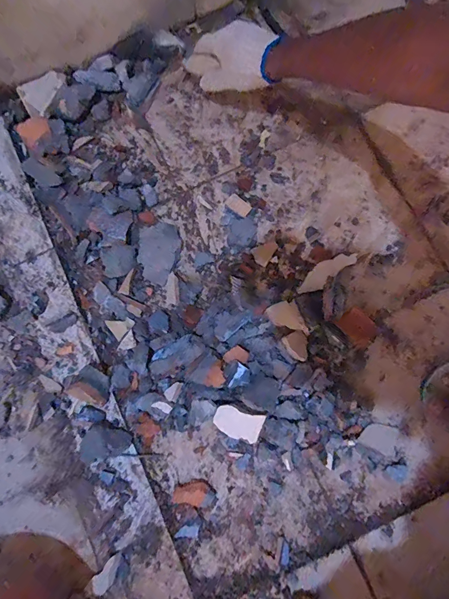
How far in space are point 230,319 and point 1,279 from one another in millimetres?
379

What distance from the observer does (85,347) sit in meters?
0.549

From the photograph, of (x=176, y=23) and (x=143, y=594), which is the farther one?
(x=176, y=23)

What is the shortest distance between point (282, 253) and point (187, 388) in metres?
0.264

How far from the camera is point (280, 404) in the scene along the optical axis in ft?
1.696

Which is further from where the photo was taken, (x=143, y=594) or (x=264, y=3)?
(x=264, y=3)

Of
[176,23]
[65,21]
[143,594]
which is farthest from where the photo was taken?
[176,23]

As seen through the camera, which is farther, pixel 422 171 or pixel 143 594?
pixel 422 171

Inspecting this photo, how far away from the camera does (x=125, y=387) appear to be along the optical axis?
537 millimetres

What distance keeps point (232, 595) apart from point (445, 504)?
0.325 metres

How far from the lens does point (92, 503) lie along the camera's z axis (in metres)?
0.510

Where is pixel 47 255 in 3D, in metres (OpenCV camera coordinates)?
(-0.292, -0.072, 0.573)

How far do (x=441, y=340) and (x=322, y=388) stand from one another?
0.660ft

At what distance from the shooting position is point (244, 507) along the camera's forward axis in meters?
0.510

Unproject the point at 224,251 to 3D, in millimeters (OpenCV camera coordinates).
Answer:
(0, -79, 575)

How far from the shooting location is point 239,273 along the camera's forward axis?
22.34 inches

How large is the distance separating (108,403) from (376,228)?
50.9 centimetres

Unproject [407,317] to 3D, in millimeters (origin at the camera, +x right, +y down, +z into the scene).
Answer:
(288, 28, 549)

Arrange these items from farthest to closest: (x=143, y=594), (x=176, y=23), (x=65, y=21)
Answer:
(x=176, y=23)
(x=65, y=21)
(x=143, y=594)

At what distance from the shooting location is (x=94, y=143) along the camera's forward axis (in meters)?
0.599

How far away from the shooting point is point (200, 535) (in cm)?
50.3

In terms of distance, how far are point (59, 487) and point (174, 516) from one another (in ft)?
0.575

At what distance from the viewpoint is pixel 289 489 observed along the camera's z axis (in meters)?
0.512
